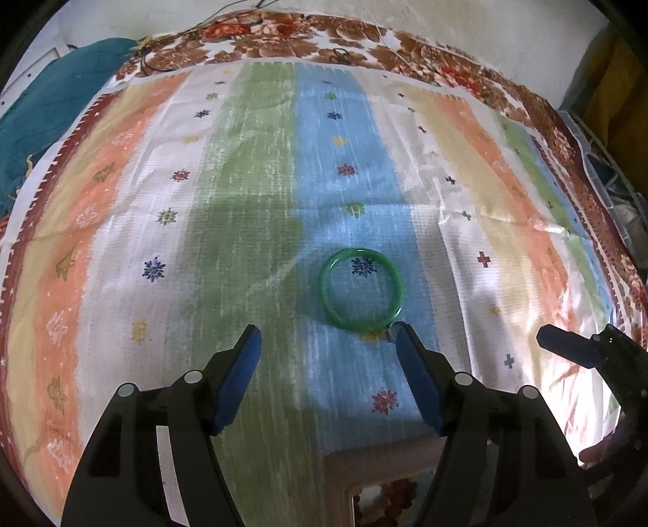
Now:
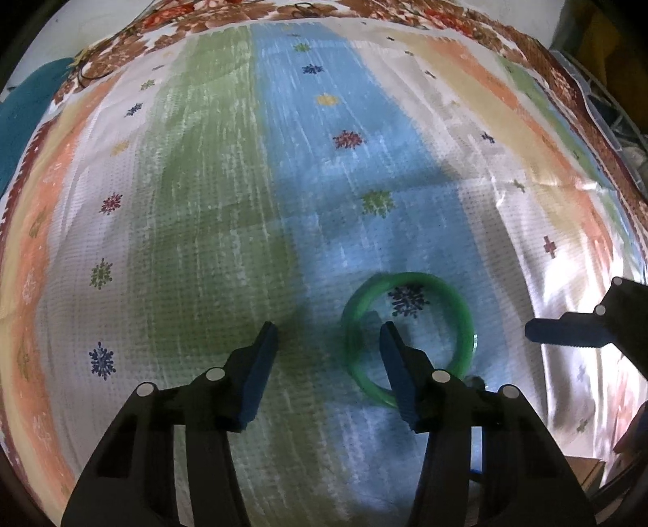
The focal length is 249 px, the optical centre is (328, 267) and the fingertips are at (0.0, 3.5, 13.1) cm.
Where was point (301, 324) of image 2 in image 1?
[297, 266]
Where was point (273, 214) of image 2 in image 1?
[292, 206]
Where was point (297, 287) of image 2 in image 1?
[299, 244]
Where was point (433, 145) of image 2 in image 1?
[403, 181]
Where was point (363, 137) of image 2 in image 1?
[356, 170]
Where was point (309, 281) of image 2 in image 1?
[307, 242]
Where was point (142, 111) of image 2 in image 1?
[209, 117]
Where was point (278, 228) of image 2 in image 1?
[293, 214]
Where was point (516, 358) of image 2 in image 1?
[440, 324]
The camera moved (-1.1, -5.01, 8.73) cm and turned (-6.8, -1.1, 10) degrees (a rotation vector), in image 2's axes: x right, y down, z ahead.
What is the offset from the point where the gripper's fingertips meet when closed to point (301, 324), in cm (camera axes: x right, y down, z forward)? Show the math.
Match in image 1: (297, 266)
Lens distortion: small
With the camera's turn undone = (297, 266) rotated by (6.8, 1.1, -10) degrees = (299, 242)
Disparity in y = 242 - 324 = -82 px
Pixels from centre = 242 - 267 = -25 px
Depth = (focal length * move down - pixels from centre * move ahead) / disparity = (249 * (-5.01) - (-25) * 8.73) / (-82) = (-1247.49 - (-218.25)) / (-82) = -1029.24 / (-82) = 12.6 cm
Right of the camera = (x - centre x) * depth / focal length = (301 - 328) * 12.6 / 249 = -1.4 cm
Down from the camera = (y - centre y) * depth / focal length = (324 - 267) * 12.6 / 249 = 2.9 cm
From the fingertips = (right, down, depth) - fingertips = (-1.4, 2.9, 12.6) - (0.0, 3.5, 13.1) = (-1.4, -0.6, -0.5) cm
Between the fingers? yes
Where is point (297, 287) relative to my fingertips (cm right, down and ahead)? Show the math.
Match in image 1: (299, 244)
Lens distortion: small
With the camera's turn undone = (299, 244) rotated by (6.8, 1.1, -10) degrees = (297, 219)
Disparity in y = 219 - 287 = -68 px
Pixels from centre = 219 - 267 = -48 px
Depth = (focal length * move down - pixels from centre * move ahead) / disparity = (249 * (-5.01) - (-48) * 8.73) / (-68) = (-1247.49 - (-419.04)) / (-68) = -828.45 / (-68) = 12.2 cm
Right of the camera = (x - centre x) * depth / focal length = (297 - 328) * 12.2 / 249 = -1.5 cm
Down from the camera = (y - centre y) * depth / focal length = (287 - 267) * 12.2 / 249 = 1.0 cm
From the fingertips = (right, down, depth) - fingertips = (-1.5, 1.0, 12.2) - (0.0, 3.5, 13.1) = (-1.5, -2.5, -0.9) cm
Between the fingers? no
